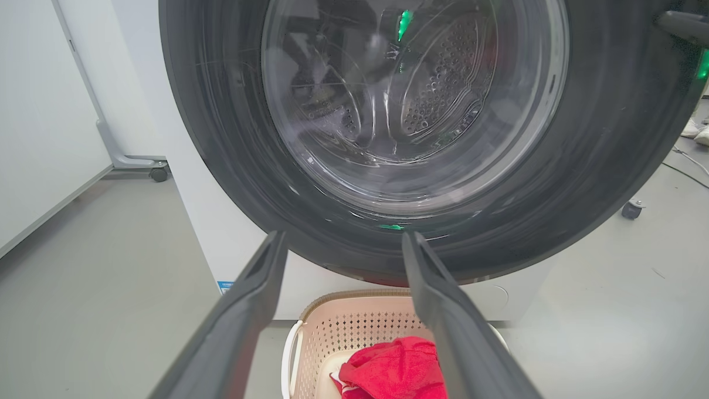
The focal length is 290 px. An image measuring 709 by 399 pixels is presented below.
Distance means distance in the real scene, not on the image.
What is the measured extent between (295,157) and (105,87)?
95.7 centimetres

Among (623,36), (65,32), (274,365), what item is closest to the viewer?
(623,36)

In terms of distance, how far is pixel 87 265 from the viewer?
0.681 m

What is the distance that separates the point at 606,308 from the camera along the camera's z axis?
1.993 ft

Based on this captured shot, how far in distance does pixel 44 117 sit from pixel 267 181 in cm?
86.9

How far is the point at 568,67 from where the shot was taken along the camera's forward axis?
0.266m

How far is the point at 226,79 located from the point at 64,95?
903mm

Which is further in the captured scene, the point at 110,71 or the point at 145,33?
the point at 110,71

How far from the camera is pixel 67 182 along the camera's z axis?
2.672 feet

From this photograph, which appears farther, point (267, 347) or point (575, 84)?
point (267, 347)

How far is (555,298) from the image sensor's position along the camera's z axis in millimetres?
628

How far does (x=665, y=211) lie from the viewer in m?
0.906

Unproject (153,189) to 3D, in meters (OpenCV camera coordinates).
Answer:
(-0.701, -0.035, 0.982)

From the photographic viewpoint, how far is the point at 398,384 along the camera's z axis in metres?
0.340

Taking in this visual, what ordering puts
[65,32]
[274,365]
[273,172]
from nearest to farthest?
[273,172] < [274,365] < [65,32]

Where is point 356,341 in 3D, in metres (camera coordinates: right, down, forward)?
(0.004, 0.242, 0.493)

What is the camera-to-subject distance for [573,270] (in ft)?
2.296

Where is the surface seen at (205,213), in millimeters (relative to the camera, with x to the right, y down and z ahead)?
(-213, 20, 407)

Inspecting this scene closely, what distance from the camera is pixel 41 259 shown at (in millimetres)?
693

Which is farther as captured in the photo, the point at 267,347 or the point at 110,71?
the point at 110,71

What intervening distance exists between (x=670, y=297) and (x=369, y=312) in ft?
2.367

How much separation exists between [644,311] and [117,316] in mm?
1112

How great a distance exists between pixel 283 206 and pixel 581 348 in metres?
0.604
